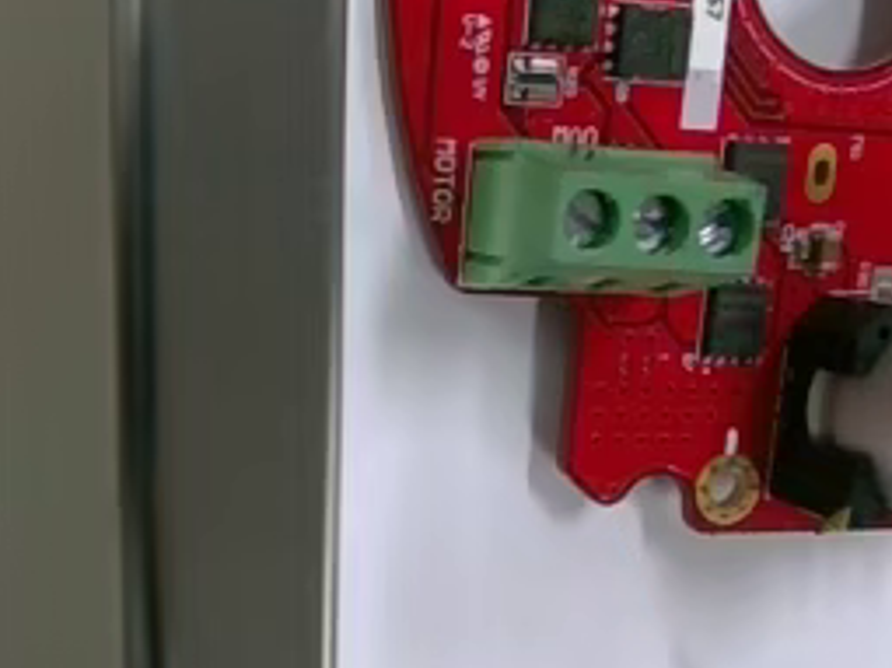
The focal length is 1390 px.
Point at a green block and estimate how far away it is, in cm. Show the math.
Pixel: (522, 215)
Opposite edges: (466, 213), (759, 234)
Span in the image = √((759 - 466)² + (234 - 213)²) = 294 px
Real span ≈ 3.0 cm
Depth = focal length · real span / span in the image = 1390 · 3.0 / 294 = 14.2 cm
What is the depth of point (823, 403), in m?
0.145
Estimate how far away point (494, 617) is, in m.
0.148
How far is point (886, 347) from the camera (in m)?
0.140
